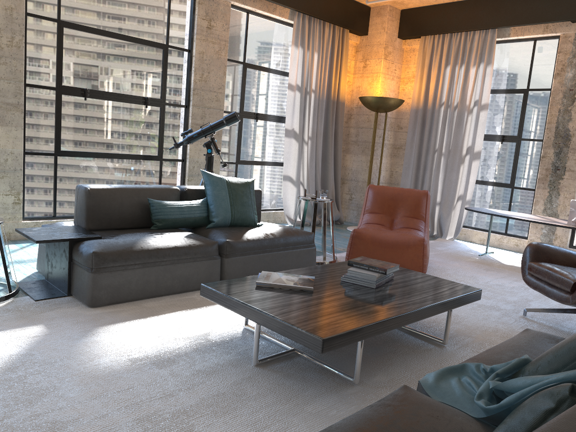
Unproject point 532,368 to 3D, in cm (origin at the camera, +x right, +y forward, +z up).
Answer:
(73, 150, -46)

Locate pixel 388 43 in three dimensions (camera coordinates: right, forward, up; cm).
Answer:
(146, 725, 250)

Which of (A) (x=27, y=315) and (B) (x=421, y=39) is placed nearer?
(A) (x=27, y=315)

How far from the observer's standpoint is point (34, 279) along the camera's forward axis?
355 cm

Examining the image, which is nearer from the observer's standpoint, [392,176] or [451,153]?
[451,153]

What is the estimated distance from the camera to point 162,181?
226 inches

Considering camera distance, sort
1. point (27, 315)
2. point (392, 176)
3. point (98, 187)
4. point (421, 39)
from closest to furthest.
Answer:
point (27, 315)
point (98, 187)
point (421, 39)
point (392, 176)

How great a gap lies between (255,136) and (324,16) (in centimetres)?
188

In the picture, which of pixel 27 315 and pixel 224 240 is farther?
pixel 224 240

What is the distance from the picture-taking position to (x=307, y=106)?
677 cm

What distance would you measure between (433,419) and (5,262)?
9.09 ft

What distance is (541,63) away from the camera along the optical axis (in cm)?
623

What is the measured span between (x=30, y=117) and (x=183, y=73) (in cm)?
175

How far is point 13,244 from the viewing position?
4501 mm

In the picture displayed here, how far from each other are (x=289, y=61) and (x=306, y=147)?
3.90ft

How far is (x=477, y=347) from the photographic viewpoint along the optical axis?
9.79 feet

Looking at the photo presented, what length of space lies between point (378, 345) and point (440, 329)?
0.58 meters

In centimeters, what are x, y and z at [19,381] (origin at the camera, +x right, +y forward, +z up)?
(-115, 214, -71)

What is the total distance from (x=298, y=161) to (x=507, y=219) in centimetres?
287

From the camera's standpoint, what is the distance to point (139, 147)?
17.9 feet

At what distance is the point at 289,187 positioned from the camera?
688 cm

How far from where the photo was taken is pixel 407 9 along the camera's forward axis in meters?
7.24

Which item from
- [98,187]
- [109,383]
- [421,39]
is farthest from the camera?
[421,39]
